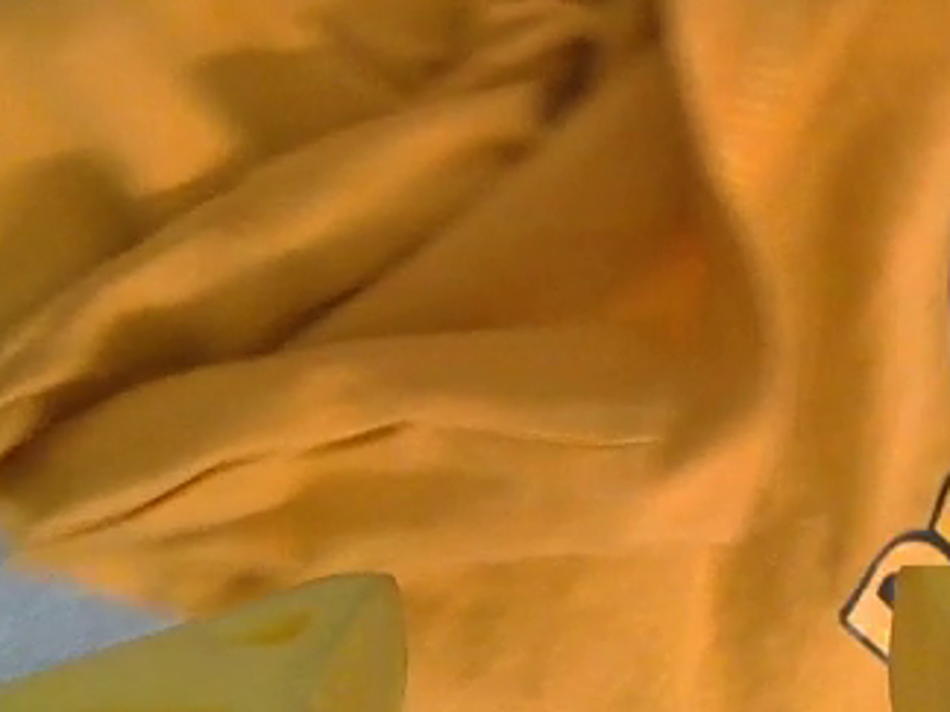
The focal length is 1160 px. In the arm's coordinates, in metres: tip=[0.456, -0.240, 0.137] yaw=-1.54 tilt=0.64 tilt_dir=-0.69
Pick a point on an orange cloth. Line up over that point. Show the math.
Orange cloth: at (702, 77)
Spot straight below the gripper: (418, 470)
Offset right in the image ≈ 0.045 m
Offset up in the image ≈ 0.056 m
Image right, in the arm's axes = (cos(yaw), sin(yaw)) = (cos(-1.54), sin(-1.54)) = (0.031, -1.000)
Image up, in the arm's axes = (-sin(yaw), cos(yaw)) = (1.000, 0.031)
Move = offset right · image right + offset up · image up = 0.045 · (0.031, -1.000) + 0.056 · (1.000, 0.031) = (0.057, -0.043) m
New position = tip + move = (0.456, -0.240) + (0.057, -0.043) = (0.513, -0.283) m
Length of the move = √(0.057² + (-0.043)²) = 0.071 m
Lined up before moving (within 0.02 m)? 0.071 ≥ 0.02, so no
